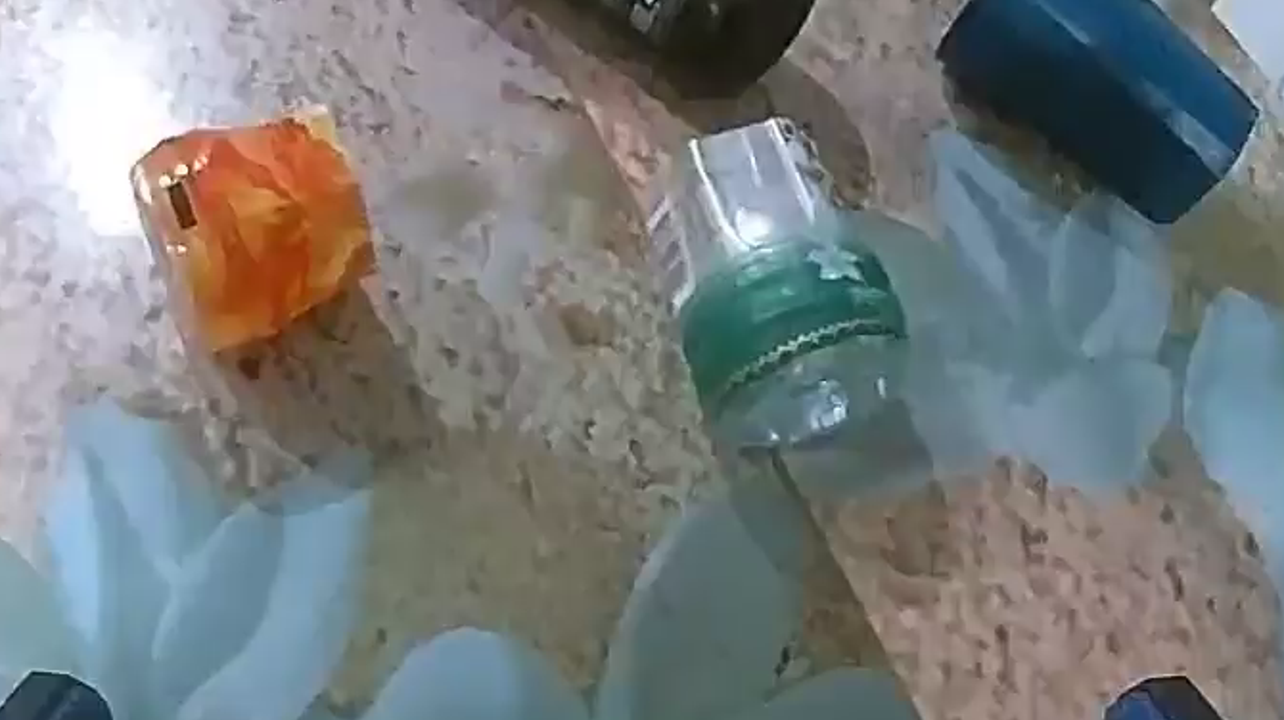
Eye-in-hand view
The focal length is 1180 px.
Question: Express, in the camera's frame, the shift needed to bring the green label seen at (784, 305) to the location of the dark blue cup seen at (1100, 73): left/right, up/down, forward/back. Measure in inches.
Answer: right: 5.2 / up: 3.5 / forward: 3.3

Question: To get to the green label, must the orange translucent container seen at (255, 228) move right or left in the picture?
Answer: right

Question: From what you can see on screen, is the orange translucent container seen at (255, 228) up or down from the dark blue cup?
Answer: down

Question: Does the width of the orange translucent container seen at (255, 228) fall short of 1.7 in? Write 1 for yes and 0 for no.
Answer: 0

